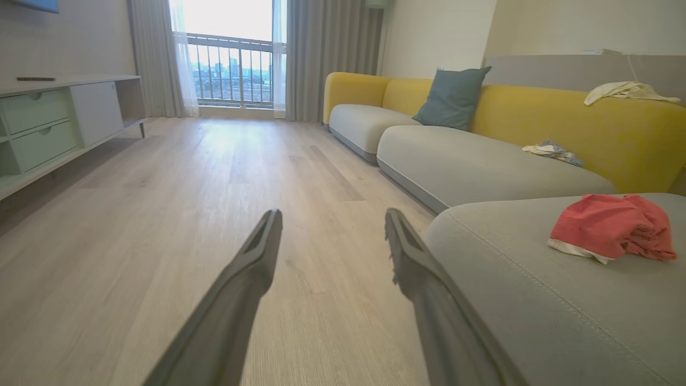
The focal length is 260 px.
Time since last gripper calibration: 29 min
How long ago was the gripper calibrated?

29 minutes ago

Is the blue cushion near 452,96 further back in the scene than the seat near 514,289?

Yes.

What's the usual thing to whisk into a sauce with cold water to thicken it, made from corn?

Cornstarch

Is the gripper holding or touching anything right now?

No, it's empty.

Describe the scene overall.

It's a living room with a wood-look floor, a long sectional sofa on the right and a low cabinet on the left. A few pieces of fabric and a cushion are lying on the sofa. A curtained window or balcony door at the far end looks out past a railing.

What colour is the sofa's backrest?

The sofa's backrest is yellow.

